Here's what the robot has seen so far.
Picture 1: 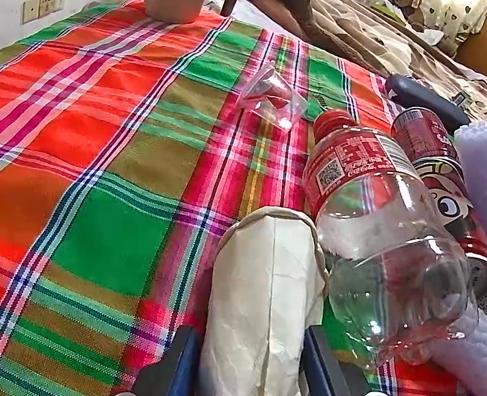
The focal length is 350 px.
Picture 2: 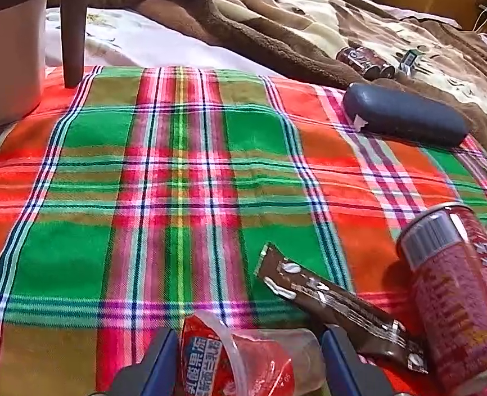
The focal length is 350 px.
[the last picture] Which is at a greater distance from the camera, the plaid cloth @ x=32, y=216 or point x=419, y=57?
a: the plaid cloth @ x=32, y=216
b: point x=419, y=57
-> b: point x=419, y=57
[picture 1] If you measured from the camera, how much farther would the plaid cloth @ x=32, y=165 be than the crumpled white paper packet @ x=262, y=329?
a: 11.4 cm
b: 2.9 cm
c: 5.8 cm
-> c: 5.8 cm
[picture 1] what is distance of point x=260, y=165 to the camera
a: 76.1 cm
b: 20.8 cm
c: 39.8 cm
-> b: 20.8 cm
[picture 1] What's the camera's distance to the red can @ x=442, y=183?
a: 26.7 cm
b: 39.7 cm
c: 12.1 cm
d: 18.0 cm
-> d: 18.0 cm
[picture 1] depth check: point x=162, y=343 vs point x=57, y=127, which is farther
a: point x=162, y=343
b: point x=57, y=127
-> b: point x=57, y=127
